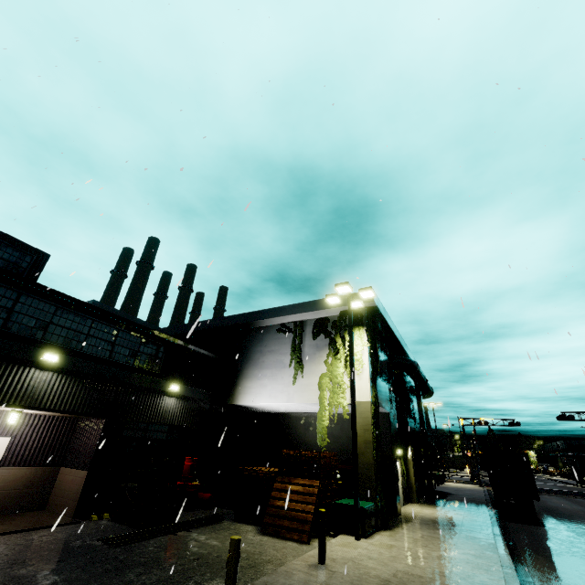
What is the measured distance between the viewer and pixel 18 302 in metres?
10.7

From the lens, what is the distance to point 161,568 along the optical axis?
24.3 ft

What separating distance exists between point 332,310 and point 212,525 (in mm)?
11217

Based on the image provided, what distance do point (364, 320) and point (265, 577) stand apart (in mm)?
11400

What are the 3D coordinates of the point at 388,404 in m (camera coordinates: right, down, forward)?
(6.56, 7.62, 19.91)

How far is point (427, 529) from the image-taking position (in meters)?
12.6

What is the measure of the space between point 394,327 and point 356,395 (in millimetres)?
7080

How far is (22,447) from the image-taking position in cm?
1145

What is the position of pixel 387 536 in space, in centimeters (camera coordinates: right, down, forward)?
(361, 930, 1116)

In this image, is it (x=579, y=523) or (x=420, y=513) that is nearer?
(x=420, y=513)

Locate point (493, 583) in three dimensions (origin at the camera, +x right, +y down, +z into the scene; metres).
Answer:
(5.12, 7.43, 7.47)

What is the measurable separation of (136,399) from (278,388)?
7.39 m

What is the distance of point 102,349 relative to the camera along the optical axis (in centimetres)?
1295

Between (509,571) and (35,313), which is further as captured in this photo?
(35,313)

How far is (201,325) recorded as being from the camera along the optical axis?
21438mm

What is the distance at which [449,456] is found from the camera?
2827 inches

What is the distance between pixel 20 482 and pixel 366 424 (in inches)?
556

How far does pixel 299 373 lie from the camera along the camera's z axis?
17016 millimetres

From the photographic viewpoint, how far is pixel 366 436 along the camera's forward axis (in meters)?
13.4

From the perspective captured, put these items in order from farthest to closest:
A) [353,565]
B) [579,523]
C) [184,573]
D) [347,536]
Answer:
[579,523]
[347,536]
[353,565]
[184,573]

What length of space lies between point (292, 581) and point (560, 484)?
77761 millimetres

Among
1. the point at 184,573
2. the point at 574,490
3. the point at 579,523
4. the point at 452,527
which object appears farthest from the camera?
the point at 574,490
